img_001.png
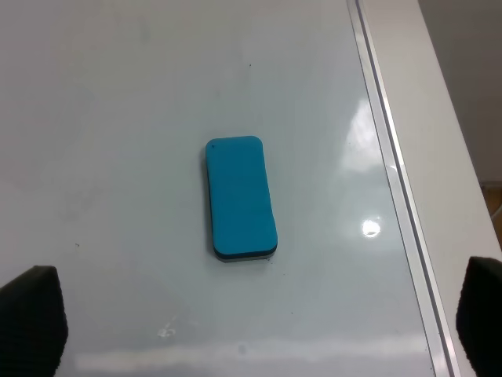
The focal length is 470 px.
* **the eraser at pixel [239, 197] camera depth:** 429 mm
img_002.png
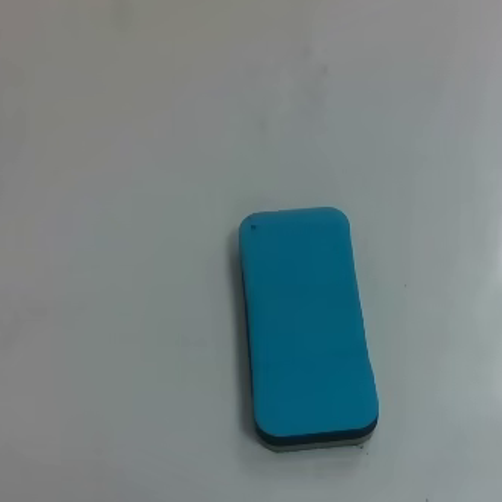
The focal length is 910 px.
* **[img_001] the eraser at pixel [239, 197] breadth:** 55 mm
